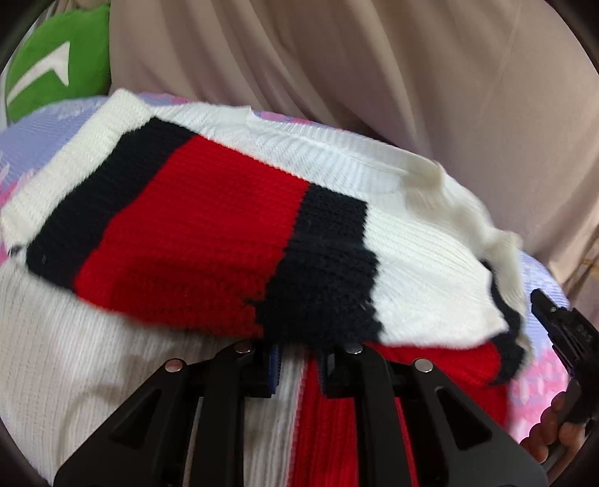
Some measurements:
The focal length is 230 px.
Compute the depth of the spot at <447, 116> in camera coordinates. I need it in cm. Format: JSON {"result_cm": 20.4}
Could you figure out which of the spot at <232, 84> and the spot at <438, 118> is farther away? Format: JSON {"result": "spot at <232, 84>"}
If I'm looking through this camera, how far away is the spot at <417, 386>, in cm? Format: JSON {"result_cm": 5.5}
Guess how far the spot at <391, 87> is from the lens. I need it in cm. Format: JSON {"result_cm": 20.6}
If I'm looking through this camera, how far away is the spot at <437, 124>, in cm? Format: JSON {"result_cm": 21.9}
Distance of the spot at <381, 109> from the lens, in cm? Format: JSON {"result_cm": 24.2}
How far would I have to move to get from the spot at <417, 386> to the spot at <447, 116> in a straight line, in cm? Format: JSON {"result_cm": 28.7}
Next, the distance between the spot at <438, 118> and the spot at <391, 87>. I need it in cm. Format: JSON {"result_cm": 6.9}
